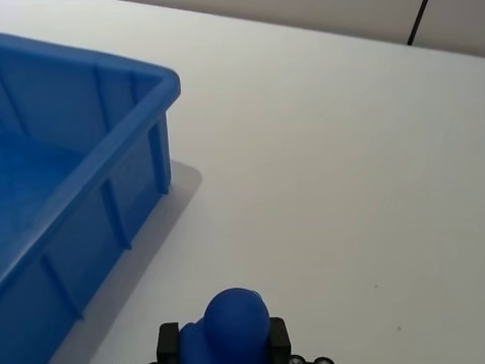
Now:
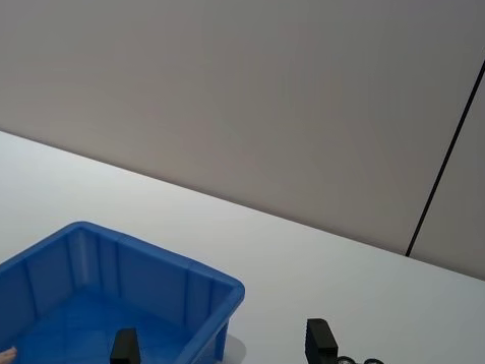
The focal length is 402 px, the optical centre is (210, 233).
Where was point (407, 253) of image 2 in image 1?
[408, 42]
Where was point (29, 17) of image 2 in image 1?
out of view
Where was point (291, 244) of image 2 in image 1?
[257, 49]
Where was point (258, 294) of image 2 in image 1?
[216, 110]
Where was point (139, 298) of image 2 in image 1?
[49, 131]
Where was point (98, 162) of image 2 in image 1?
out of view
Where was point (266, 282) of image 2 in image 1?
[226, 95]
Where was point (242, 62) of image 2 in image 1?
out of view
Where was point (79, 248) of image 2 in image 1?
out of view
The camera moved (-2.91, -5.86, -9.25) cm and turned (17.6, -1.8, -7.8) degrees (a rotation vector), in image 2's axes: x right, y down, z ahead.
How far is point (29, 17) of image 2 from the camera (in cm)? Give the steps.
In image 1: out of view, so can't triangulate
Estimated depth ≈ 61.2 cm
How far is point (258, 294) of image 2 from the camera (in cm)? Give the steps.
In image 1: (216, 110)
Lens distortion: small
With the camera's turn undone = (216, 110) rotated by (-17.6, 1.8, 7.8) degrees = (236, 239)
Shift in y = 239 - 294 = -55 px
Pixels from centre = 239 - 233 = 6 px
Depth = (focal length * move down - pixels from centre * move ahead) / shift = (402 * (-5.86) - 6 * (-9.25)) / (-55) = (-2355.72 - (-55.5)) / (-55) = -2300.22 / (-55) = 41.8 cm
